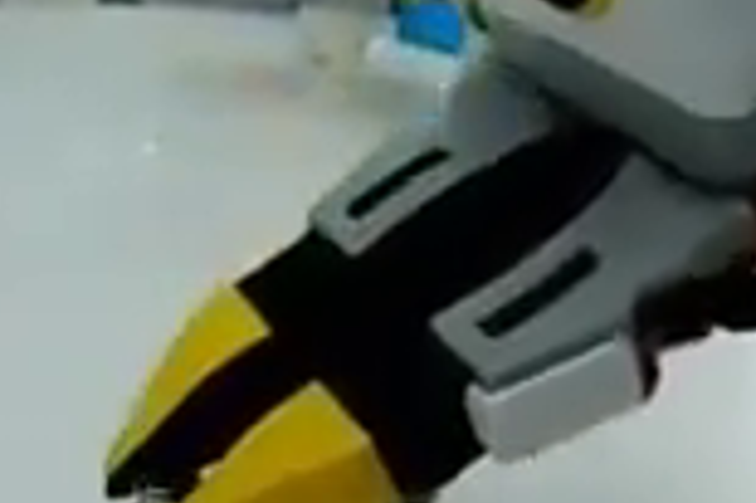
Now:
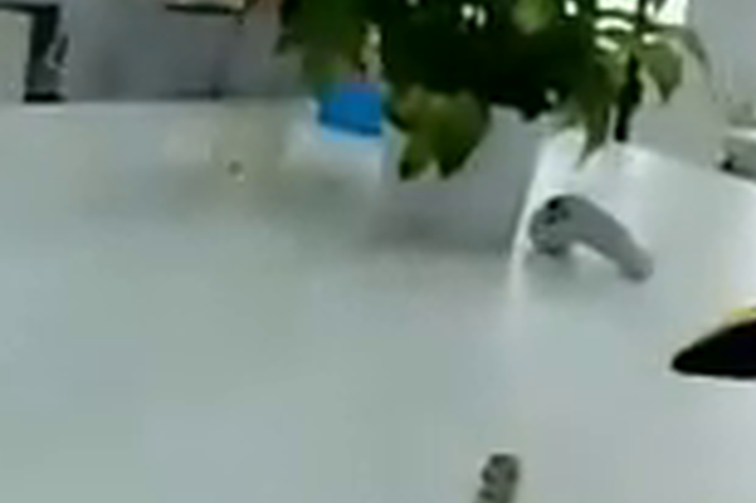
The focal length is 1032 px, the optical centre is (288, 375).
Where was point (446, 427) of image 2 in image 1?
hidden
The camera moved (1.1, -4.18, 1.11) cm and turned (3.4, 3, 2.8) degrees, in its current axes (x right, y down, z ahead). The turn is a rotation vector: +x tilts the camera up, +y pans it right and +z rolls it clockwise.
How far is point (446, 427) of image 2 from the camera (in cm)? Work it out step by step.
Same point in image 1: hidden, so can't triangulate
Depth ~ 52.2 cm
